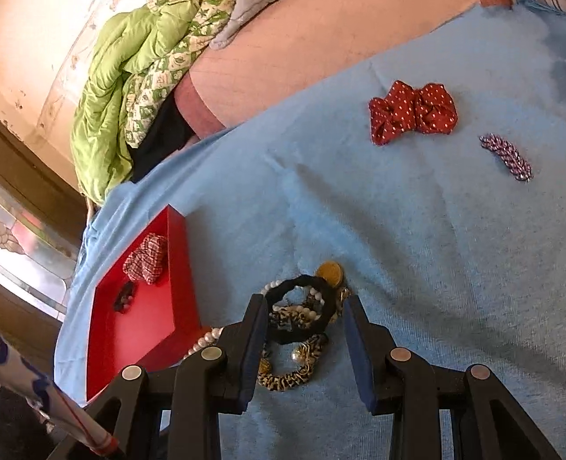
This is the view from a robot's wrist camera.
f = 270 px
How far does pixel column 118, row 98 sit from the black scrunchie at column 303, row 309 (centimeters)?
76.2cm
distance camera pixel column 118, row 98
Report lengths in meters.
0.594m
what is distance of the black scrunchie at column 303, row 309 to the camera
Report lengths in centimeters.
18.2cm
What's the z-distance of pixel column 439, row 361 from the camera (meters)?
0.119m
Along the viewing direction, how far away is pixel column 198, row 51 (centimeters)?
48.0cm
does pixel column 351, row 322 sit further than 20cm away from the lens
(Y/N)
N
